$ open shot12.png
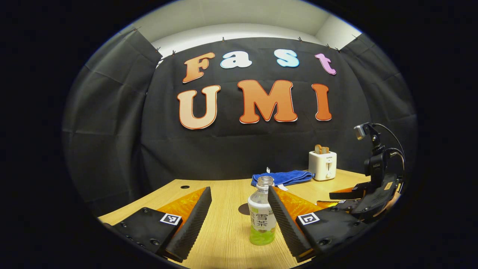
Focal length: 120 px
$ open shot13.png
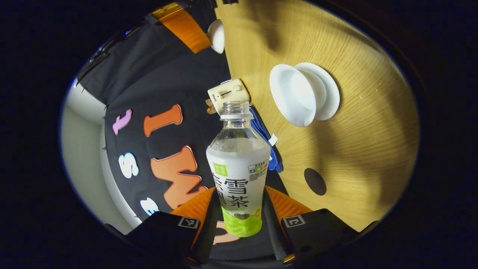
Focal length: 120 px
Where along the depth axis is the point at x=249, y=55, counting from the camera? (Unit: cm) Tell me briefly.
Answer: The point at x=249, y=55 is at a depth of 26.7 centimeters.
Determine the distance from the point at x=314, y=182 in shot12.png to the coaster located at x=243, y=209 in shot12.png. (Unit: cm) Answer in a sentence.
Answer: The 3D distance between the point at x=314, y=182 in shot12.png and the coaster located at x=243, y=209 in shot12.png comes to 44.0 centimeters.
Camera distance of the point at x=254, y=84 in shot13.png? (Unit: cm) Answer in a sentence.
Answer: From where the picture was taken, the point at x=254, y=84 in shot13.png is about 37.3 centimeters away.
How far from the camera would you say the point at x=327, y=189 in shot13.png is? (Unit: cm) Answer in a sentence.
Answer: The point at x=327, y=189 in shot13.png is at a depth of 19.0 centimeters.
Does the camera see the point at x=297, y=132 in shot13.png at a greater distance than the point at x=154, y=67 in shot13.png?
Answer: Nope.
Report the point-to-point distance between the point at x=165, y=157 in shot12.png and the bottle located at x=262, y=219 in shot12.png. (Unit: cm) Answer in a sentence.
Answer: In the real scene, the point at x=165, y=157 in shot12.png and the bottle located at x=262, y=219 in shot12.png are separated by 79.6 centimeters, point to point.
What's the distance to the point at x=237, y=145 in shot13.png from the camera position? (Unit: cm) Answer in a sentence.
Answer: The point at x=237, y=145 in shot13.png has a depth from the camera of 9.2 centimeters.
